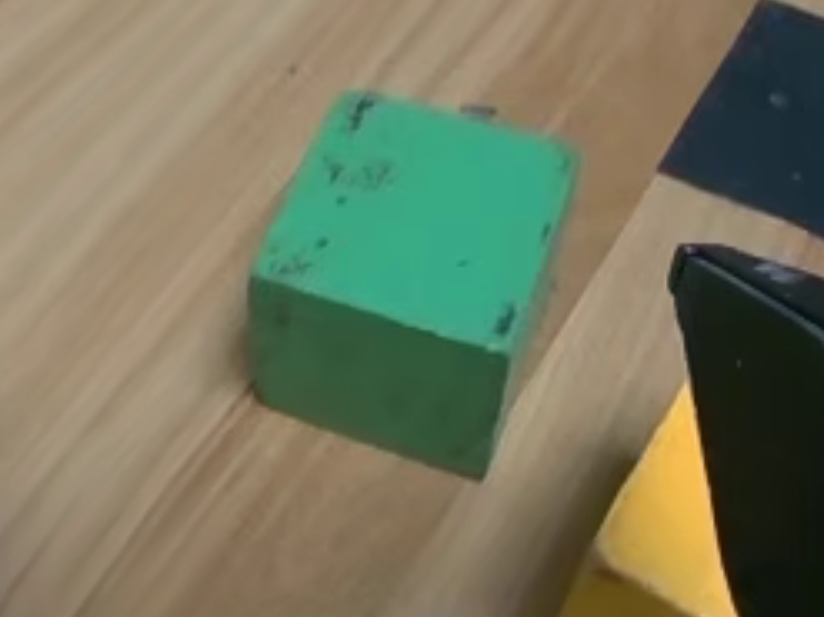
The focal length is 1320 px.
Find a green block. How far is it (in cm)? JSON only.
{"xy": [418, 271], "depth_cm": 19.1}
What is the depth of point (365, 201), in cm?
20.0
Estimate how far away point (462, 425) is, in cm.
20.2
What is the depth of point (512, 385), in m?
0.195
